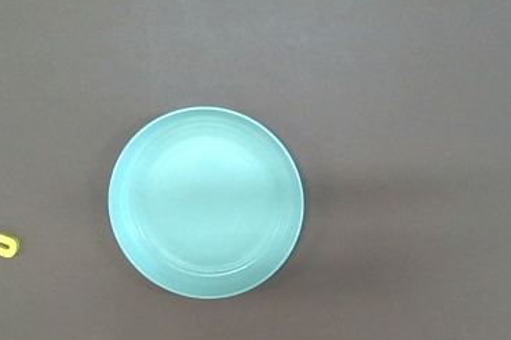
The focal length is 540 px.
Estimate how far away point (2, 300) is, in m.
0.60
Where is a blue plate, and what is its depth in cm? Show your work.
Location: (207, 190)
Edge pixels: (109, 203), (303, 203)
Apparent size = 303 - 109 = 194 px
True size ≈ 19.9 cm
Depth = focal length · true size / apparent size = 540 · 19.9 / 194 = 55.4 cm
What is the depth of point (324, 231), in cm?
56.8
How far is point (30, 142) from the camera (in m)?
0.56
